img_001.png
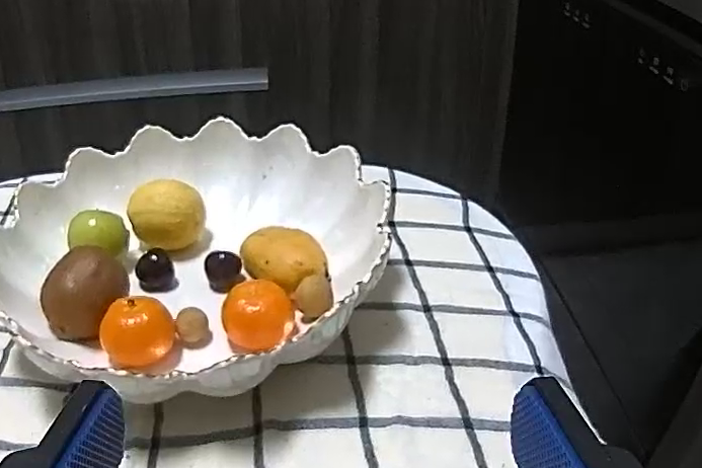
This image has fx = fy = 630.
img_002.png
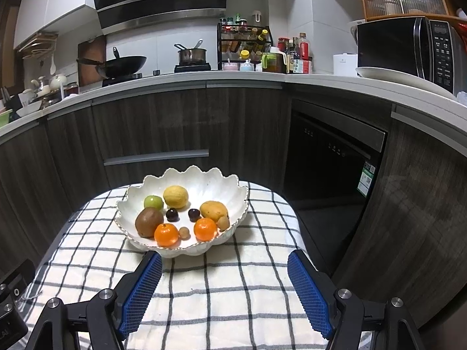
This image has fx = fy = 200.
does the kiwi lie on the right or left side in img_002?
left
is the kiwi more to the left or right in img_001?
left
